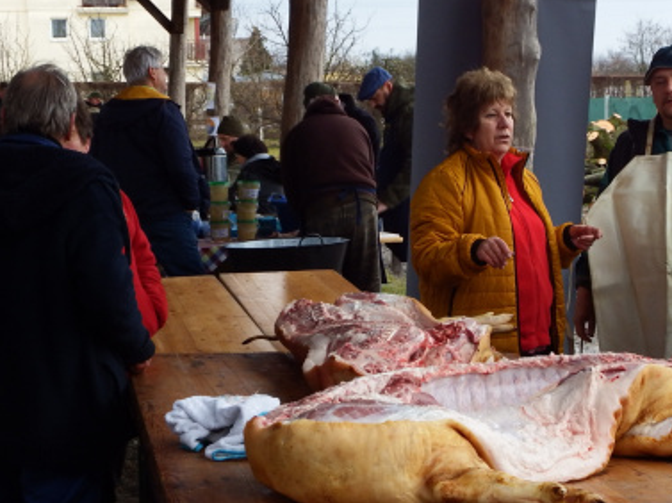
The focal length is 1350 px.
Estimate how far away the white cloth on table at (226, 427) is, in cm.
272.1
